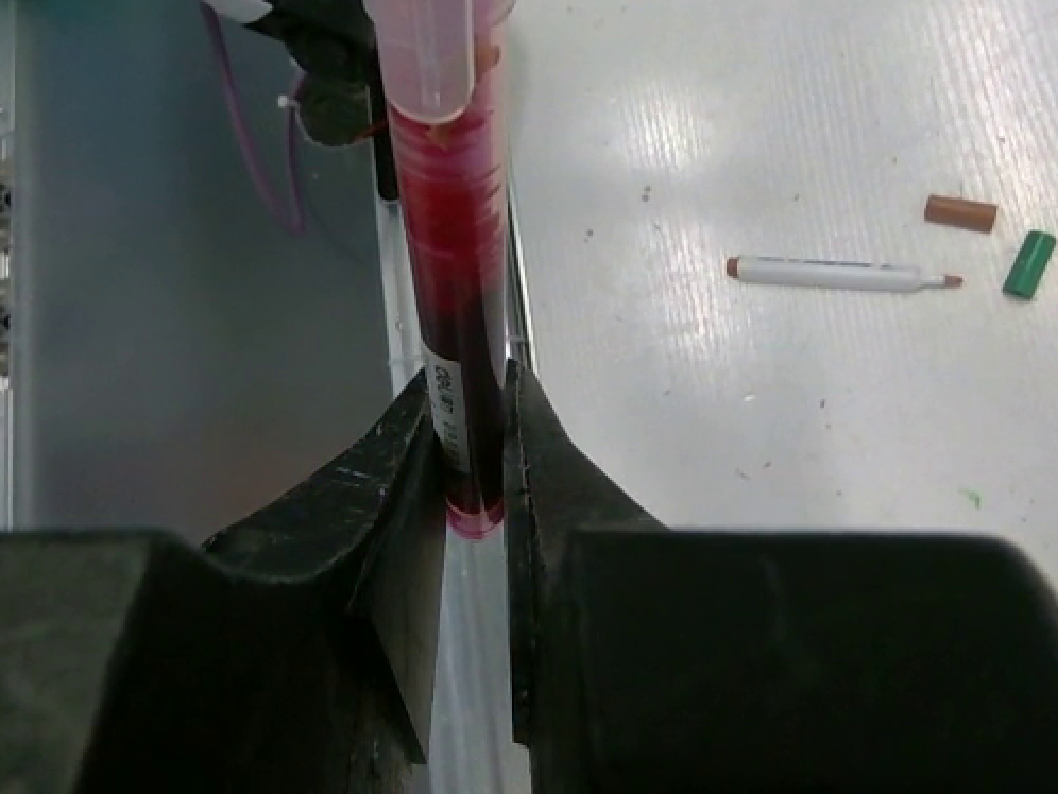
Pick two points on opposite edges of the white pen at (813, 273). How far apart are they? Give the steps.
Physical size: about 11.2 cm
Edges: (727, 268), (960, 282)
Size in the image = sqrt((960 - 727)^2 + (282 - 268)^2) = 233 px
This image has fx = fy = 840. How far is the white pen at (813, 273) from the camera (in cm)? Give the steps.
Distance from the camera = focal length * physical size / size in the image = 840 * 11.2 / 233 = 40.4 cm
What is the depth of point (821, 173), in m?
0.441
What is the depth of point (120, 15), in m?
0.750
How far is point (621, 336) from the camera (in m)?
0.482
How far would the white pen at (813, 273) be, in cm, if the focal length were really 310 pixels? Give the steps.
Distance from the camera = focal length * physical size / size in the image = 310 * 11.2 / 233 = 14.9 cm
